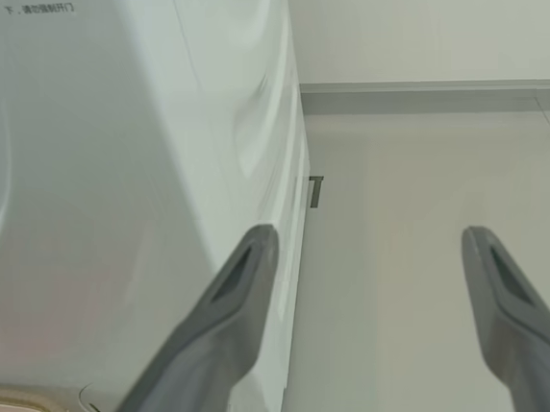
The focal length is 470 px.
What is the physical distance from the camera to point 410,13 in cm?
71.1

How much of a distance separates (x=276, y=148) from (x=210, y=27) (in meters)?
0.191

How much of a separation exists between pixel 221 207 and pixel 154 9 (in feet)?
0.382

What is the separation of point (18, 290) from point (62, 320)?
33mm

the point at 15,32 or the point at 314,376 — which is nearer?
the point at 15,32

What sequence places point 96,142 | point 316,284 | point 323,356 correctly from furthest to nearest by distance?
point 316,284 > point 323,356 > point 96,142

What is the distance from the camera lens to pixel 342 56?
2.561 ft

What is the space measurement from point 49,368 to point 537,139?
2.415 ft

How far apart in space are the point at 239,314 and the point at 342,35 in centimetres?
74.8

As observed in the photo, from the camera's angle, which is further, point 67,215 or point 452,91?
point 452,91

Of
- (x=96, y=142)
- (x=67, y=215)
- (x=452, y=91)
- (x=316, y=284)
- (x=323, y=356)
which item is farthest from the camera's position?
(x=452, y=91)

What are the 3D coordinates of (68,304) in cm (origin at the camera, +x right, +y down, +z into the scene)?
(-12.4, 6.0, 31.1)

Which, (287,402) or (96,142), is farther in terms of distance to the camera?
(287,402)

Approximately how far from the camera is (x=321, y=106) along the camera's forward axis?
0.904 meters

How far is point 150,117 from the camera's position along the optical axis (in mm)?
214

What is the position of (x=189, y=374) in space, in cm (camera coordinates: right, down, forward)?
(-1.1, 2.3, 6.8)

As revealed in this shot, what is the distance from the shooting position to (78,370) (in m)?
0.364

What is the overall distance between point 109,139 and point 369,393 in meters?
0.356

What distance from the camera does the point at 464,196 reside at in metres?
0.655

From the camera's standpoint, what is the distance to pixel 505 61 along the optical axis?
0.738 m

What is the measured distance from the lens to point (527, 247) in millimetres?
565

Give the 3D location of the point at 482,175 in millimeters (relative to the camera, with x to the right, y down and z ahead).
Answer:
(316, -46, 688)

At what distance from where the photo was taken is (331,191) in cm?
70.4
